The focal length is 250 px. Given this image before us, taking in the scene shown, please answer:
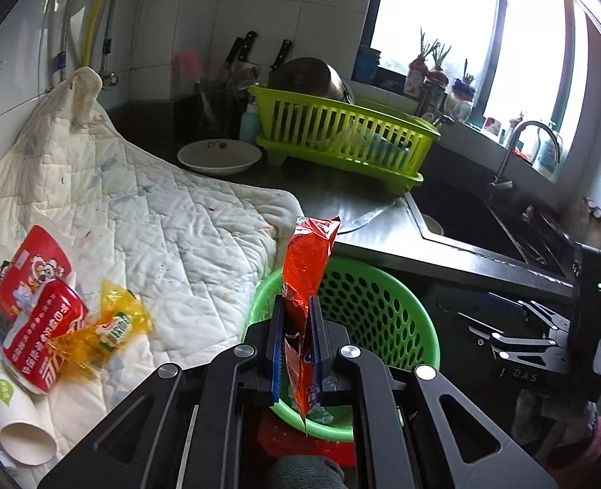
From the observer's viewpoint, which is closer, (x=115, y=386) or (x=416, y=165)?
(x=115, y=386)

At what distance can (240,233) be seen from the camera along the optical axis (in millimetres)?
329

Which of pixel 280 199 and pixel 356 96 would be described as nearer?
pixel 280 199

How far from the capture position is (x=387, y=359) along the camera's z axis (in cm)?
37.6

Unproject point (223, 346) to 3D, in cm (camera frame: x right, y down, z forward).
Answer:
(-7.3, 9.7, 21.3)

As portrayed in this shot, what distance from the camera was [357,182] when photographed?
0.56 meters

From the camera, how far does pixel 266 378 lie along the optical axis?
6.7cm

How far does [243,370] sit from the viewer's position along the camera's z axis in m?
0.07

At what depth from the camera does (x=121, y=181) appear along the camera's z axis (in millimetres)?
355

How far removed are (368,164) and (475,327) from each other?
422 mm

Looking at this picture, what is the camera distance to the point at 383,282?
378 mm

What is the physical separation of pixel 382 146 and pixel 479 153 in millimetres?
560

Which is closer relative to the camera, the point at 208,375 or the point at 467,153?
the point at 208,375

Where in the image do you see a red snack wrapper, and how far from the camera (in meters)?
(309, 263), 0.111 meters

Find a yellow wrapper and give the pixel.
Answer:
(115, 327)

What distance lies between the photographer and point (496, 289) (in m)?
0.40

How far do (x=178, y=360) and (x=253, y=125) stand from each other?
0.55 metres

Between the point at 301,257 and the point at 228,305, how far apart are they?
0.17m

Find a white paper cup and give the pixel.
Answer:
(19,423)

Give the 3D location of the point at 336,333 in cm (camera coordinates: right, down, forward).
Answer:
(1.3, 3.3, 8.6)
